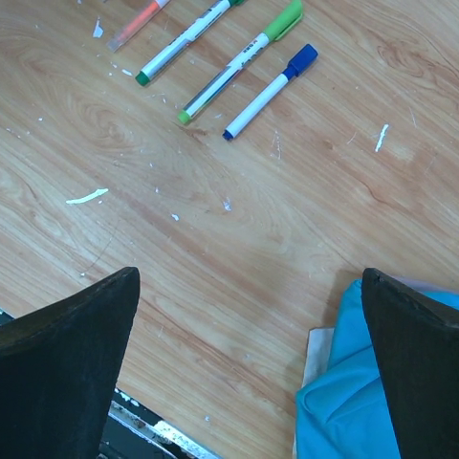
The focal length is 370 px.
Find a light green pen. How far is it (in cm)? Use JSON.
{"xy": [290, 16], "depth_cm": 30.6}
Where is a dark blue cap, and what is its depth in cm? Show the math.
Pixel: (305, 57)
Endpoints: (286, 76), (314, 48)
Size in the image = sqrt((314 - 286)^2 + (76 - 48)^2) = 40 px
Actual size: about 3.3 cm
Distance = focal length * actual size / size in the image = 370 * 3.3 / 40 = 30.5 cm
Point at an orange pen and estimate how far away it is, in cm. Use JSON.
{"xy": [118, 43], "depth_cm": 30.0}
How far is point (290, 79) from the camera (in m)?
0.308
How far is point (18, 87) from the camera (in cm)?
29.6
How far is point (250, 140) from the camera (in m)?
0.310
